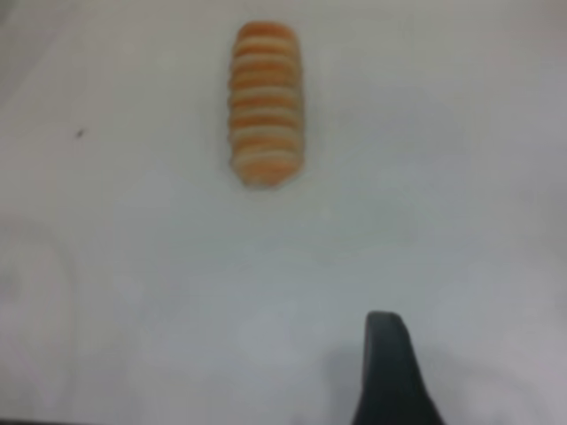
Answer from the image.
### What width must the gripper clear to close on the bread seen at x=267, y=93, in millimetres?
61 mm

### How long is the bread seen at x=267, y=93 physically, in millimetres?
141 mm

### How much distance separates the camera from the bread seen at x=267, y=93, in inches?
17.3 in

